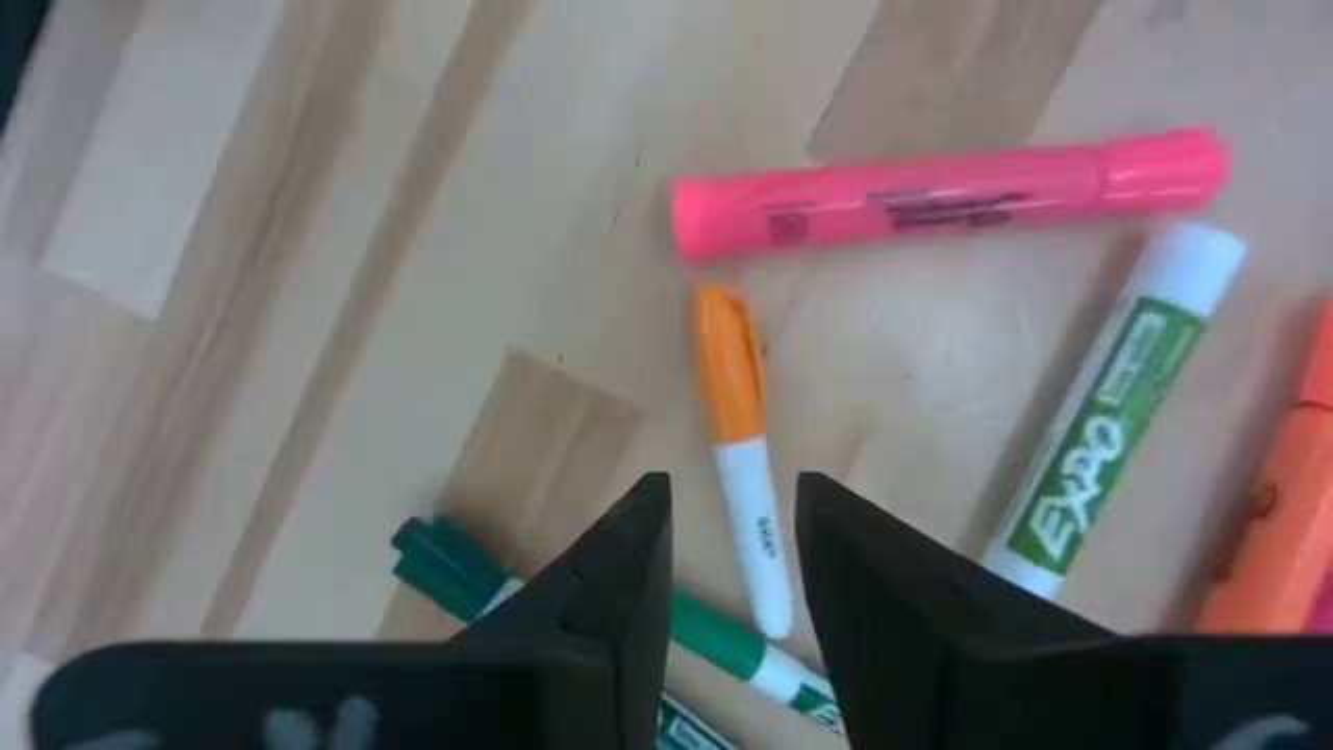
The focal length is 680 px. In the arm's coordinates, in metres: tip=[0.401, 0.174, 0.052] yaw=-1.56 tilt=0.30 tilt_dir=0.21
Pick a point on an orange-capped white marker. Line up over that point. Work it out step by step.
Orange-capped white marker: pixel (744, 490)
Where the gripper would land: (727, 443)
Offset right in the picture ~ 0.004 m
Offset up in the picture ~ -0.011 m
Picture right, in the arm's axes = (cos(yaw), sin(yaw)) = (cos(-1.56), sin(-1.56)) = (0.011, -1.000)
Picture up, in the arm's axes = (-sin(yaw), cos(yaw)) = (1.000, 0.011)
Move = offset right * picture right + offset up * picture up = 0.004 * (0.011, -1.000) + (-0.011) * (1.000, 0.011) = (-0.011, -0.004) m
Target = tip + move = (0.401, 0.174) + (-0.011, -0.004) = (0.390, 0.170) m
Distance to move = sqrt((-0.011)**2 + (-0.004)**2) = 0.012 m
Lined up before the move (within 0.02 m)? 0.012 < 0.02, so yes
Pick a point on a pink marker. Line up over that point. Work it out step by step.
Pink marker: pixel (948, 192)
Where the gripper would land: (727, 443)
Offset right in the picture ~ 0.047 m
Offset up in the picture ~ 0.057 m
Picture right, in the arm's axes = (cos(yaw), sin(yaw)) = (cos(-1.56), sin(-1.56)) = (0.011, -1.000)
Picture up, in the arm's axes = (-sin(yaw), cos(yaw)) = (1.000, 0.011)
Move = offset right * picture right + offset up * picture up = 0.047 * (0.011, -1.000) + 0.057 * (1.000, 0.011) = (0.058, -0.046) m
Target = tip + move = (0.401, 0.174) + (0.058, -0.046) = (0.459, 0.128) m
Distance to move = sqrt(0.058**2 + (-0.046)**2) = 0.074 m
Lined up before the move (within 0.02 m)? 0.074 >= 0.02, so no
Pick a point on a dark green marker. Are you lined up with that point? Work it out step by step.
Dark green marker: pixel (448, 563)
Where the gripper would land: (727, 443)
Offset right in the picture ~ -0.065 m
Offset up in the picture ~ -0.028 m
Picture right, in the arm's axes = (cos(yaw), sin(yaw)) = (cos(-1.56), sin(-1.56)) = (0.011, -1.000)
Picture up, in the arm's axes = (-sin(yaw), cos(yaw)) = (1.000, 0.011)
Move = offset right * picture right + offset up * picture up = -0.065 * (0.011, -1.000) + (-0.028) * (1.000, 0.011) = (-0.029, 0.065) m
Target = tip + move = (0.401, 0.174) + (-0.029, 0.065) = (0.372, 0.239) m
Distance to move = sqrt((-0.029)**2 + 0.065**2) = 0.071 m
Lined up (within 0.02 m)? 0.071 >= 0.02, so no
